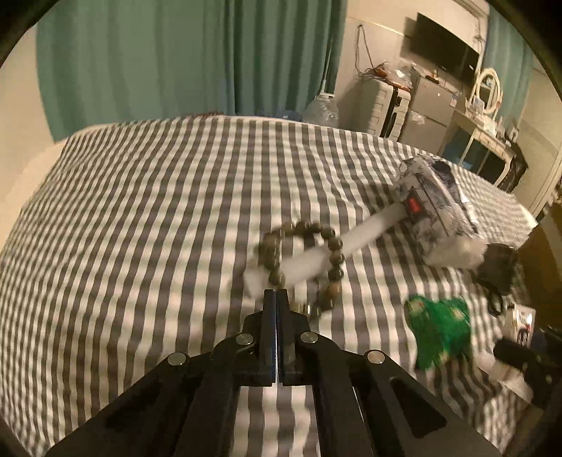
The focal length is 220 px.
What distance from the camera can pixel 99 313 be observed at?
0.126 metres

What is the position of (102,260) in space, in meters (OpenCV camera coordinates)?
(-0.154, 0.018, 0.152)

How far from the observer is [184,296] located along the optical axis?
0.475ft

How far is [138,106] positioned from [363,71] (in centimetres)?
161.6

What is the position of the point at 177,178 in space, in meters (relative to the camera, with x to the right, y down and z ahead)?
(-0.105, -0.068, 0.216)

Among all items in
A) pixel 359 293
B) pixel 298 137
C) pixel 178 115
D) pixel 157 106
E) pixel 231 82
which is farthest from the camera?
pixel 231 82

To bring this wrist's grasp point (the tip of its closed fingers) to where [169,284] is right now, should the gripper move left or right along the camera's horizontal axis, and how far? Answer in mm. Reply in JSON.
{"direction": "left", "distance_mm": 78}

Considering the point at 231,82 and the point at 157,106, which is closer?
the point at 157,106

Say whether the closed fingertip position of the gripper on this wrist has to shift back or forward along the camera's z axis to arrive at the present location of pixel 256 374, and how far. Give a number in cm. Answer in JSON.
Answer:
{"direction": "back", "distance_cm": 6.8}

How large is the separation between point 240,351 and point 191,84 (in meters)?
1.482

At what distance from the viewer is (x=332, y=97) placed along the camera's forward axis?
44.61 inches

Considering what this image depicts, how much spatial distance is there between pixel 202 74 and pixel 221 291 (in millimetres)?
1583

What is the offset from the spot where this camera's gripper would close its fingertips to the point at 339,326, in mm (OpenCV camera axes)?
(48, 27, 11)

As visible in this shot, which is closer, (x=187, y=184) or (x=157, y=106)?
(x=187, y=184)

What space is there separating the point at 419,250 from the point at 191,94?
1.469 meters

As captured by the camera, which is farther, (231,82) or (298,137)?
(231,82)

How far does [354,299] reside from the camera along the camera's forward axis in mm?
154

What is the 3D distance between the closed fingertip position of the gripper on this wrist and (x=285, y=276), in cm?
3.0

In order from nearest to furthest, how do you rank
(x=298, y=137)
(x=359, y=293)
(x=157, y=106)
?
(x=359, y=293)
(x=298, y=137)
(x=157, y=106)

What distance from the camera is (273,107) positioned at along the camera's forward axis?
1640 mm

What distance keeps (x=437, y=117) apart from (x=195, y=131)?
1718mm

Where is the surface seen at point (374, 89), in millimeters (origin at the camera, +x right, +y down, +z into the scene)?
(697, -1032, 1092)

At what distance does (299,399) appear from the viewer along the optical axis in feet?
0.358

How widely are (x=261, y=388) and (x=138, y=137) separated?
34.8cm

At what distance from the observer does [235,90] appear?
1504 millimetres

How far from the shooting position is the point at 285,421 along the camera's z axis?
0.321 ft

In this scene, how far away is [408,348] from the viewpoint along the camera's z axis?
130 mm
